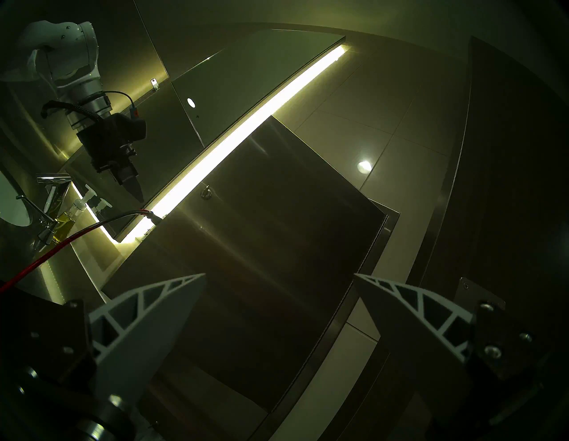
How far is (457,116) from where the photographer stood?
706 millimetres

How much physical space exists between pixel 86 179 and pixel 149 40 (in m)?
0.828

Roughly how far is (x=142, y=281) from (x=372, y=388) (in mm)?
373

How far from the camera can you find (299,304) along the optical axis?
43.6cm

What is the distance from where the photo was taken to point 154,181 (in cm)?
63.4

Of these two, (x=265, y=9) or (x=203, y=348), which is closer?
(x=203, y=348)

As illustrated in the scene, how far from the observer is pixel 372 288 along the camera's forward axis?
9.3 cm

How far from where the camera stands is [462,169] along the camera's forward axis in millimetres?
303

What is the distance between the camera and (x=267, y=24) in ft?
4.972

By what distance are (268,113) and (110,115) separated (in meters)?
0.614

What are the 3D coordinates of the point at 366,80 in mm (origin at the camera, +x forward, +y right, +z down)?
(876, 377, -605)

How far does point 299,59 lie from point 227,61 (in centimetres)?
37.9

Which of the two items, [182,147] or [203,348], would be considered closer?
[203,348]

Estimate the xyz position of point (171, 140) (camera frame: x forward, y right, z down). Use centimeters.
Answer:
(73.0, -38.7, -27.5)

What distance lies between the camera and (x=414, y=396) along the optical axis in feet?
0.573

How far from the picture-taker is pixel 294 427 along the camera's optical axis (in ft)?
1.138

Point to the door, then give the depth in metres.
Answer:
[276,215], 0.458 metres

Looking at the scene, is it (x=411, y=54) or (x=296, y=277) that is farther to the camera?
(x=411, y=54)
